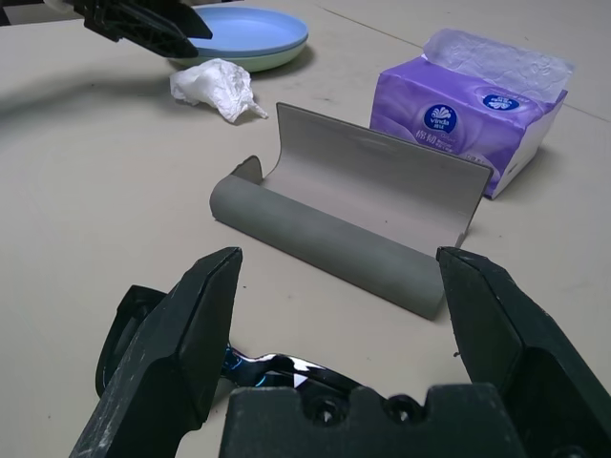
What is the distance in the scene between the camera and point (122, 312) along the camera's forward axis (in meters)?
0.184

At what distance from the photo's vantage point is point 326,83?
43.9 cm

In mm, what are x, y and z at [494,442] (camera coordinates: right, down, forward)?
(27, 30, 53)

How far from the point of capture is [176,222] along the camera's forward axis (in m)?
0.251

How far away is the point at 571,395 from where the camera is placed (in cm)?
6.9

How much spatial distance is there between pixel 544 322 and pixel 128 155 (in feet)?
1.014

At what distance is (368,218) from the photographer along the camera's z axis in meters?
0.264

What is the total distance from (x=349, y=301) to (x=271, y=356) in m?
0.059

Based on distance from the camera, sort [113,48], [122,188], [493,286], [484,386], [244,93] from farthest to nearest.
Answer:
[113,48], [244,93], [122,188], [493,286], [484,386]

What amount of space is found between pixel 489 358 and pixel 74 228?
0.246 meters

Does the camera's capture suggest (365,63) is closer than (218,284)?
No

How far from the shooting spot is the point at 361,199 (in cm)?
27.9

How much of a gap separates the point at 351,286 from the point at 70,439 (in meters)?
0.150

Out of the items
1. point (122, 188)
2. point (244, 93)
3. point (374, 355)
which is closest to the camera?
point (374, 355)

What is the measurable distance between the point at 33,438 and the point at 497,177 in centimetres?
30.6

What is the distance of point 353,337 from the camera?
19.4 cm

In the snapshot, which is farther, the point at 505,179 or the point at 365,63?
the point at 365,63

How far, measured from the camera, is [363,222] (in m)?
0.261

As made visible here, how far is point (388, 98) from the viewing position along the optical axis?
307 mm

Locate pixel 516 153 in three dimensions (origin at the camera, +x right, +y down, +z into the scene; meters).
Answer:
(0.149, -0.053, 0.262)

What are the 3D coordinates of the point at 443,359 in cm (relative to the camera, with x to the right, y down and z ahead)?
(7.1, 6.5, 18.8)

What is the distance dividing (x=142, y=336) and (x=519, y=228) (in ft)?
0.865

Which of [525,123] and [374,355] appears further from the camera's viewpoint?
[525,123]
